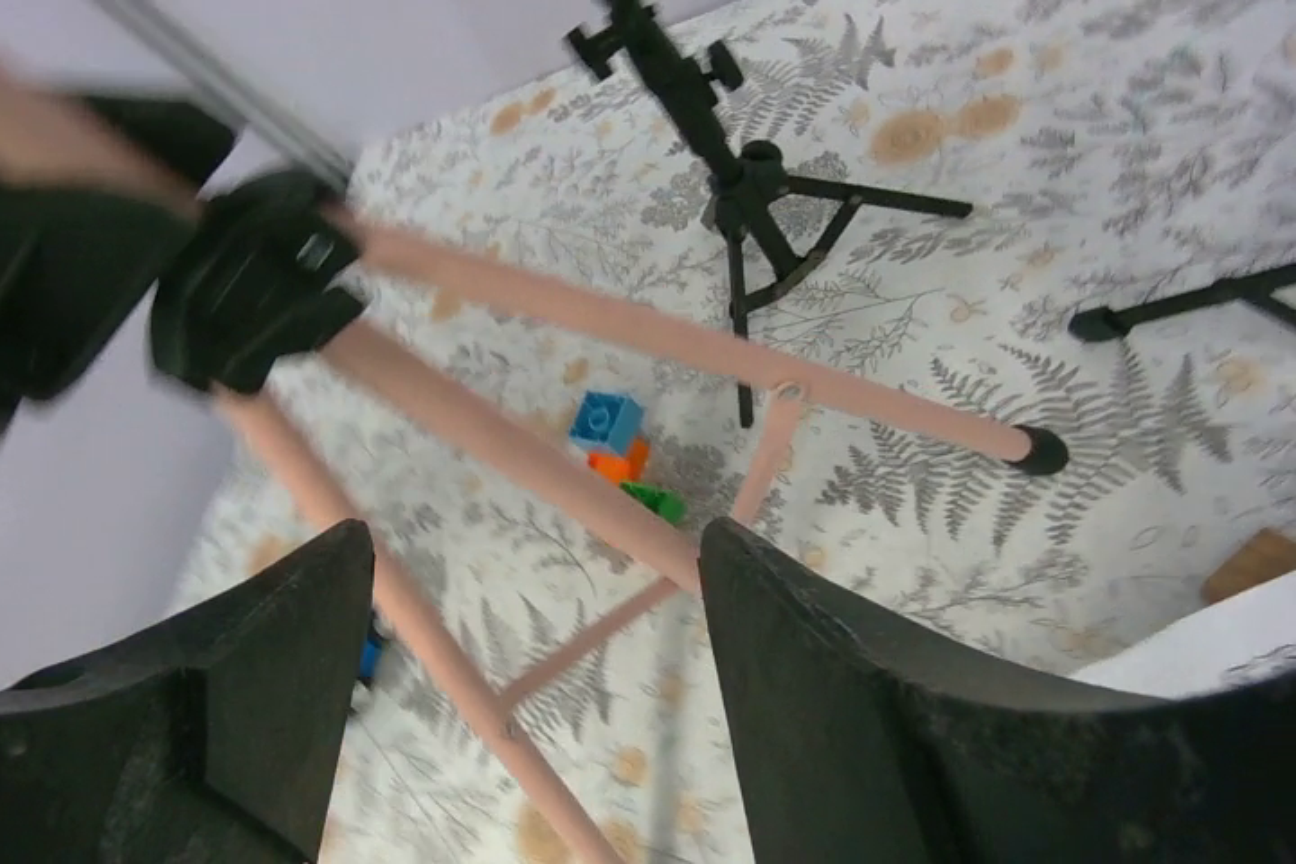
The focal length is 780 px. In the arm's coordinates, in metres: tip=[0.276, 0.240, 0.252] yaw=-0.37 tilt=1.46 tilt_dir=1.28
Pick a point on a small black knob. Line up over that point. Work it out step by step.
Small black knob: pixel (726, 72)
Spot straight below the gripper: (889, 745)
Gap right in the picture ≈ 0.031 m, after correcting for the viewing angle (in raw pixels, the point is left of the landing spot)
Gap up in the picture ≈ 0.241 m
Picture right, in the arm's axes = (cos(yaw), sin(yaw)) = (cos(-0.37), sin(-0.37)) = (0.932, -0.362)
Picture up, in the arm's axes = (-sin(yaw), cos(yaw)) = (0.362, 0.932)
Move = gap right × picture right + gap up × picture up = 0.031 × (0.932, -0.362) + 0.241 × (0.362, 0.932) = (0.116, 0.213) m
Goal = tip + move = (0.276, 0.240) + (0.116, 0.213) = (0.392, 0.453) m
Distance to move = √(0.116² + 0.213²) = 0.243 m
Lined up before the move (within 0.02 m)? 0.243 ≥ 0.02, so no
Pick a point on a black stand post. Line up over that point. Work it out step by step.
Black stand post: pixel (753, 180)
Spot straight below the gripper: (889, 745)
Gap right in the picture ≈ 0.018 m, after correcting for the viewing angle (in raw pixels, the point is left of the landing spot)
Gap up in the picture ≈ 0.240 m
Picture right, in the arm's axes = (cos(yaw), sin(yaw)) = (cos(-0.37), sin(-0.37)) = (0.932, -0.362)
Picture up, in the arm's axes = (-sin(yaw), cos(yaw)) = (0.362, 0.932)
Move = gap right × picture right + gap up × picture up = 0.018 × (0.932, -0.362) + 0.240 × (0.362, 0.932) = (0.104, 0.217) m
Goal = tip + move = (0.276, 0.240) + (0.104, 0.217) = (0.380, 0.457) m
Distance to move = √(0.104² + 0.217²) = 0.241 m
Lined up before the move (within 0.02 m)? 0.241 ≥ 0.02, so no
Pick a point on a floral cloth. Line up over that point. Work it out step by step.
Floral cloth: pixel (1091, 116)
Spot straight below the gripper: (889, 745)
Gap right in the picture ≈ 0.163 m
Gap up in the picture ≈ 0.276 m
Picture right, in the arm's axes = (cos(yaw), sin(yaw)) = (cos(-0.37), sin(-0.37)) = (0.932, -0.362)
Picture up, in the arm's axes = (-sin(yaw), cos(yaw)) = (0.362, 0.932)
Move = gap right × picture right + gap up × picture up = 0.163 × (0.932, -0.362) + 0.276 × (0.362, 0.932) = (0.252, 0.198) m
Goal = tip + move = (0.276, 0.240) + (0.252, 0.198) = (0.528, 0.438) m
Distance to move = √(0.252² + 0.198²) = 0.320 m
Lined up before the move (within 0.02 m)? 0.320 ≥ 0.02, so no
